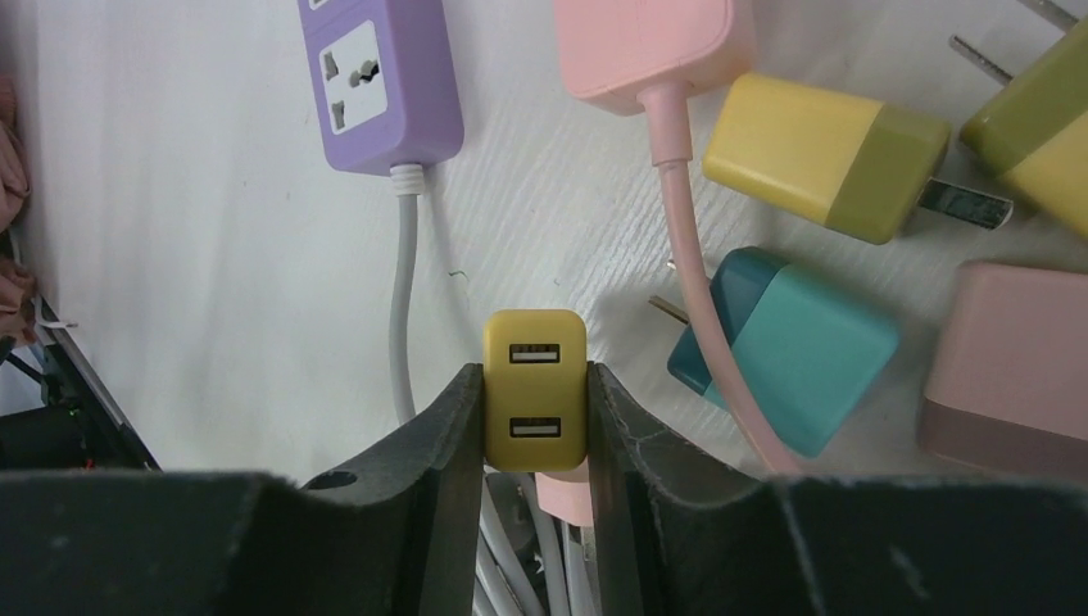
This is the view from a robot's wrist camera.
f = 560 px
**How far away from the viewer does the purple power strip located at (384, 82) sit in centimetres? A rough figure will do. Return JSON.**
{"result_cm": 20}

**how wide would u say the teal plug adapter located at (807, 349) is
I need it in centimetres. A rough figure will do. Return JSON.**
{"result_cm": 4}

